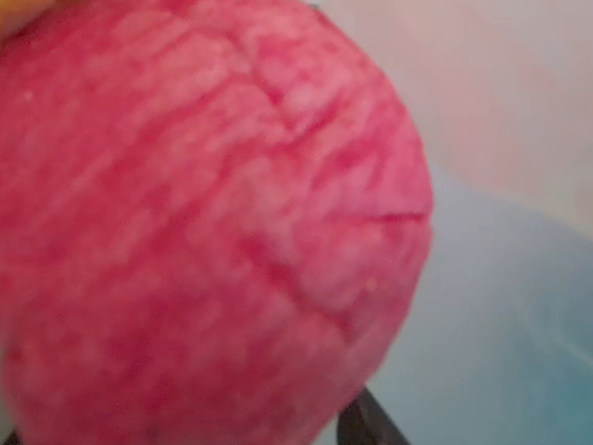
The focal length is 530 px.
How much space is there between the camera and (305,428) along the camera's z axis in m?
0.079

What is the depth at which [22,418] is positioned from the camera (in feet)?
0.227

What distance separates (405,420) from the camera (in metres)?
0.155

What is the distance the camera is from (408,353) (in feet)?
0.512

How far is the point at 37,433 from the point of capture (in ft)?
0.226
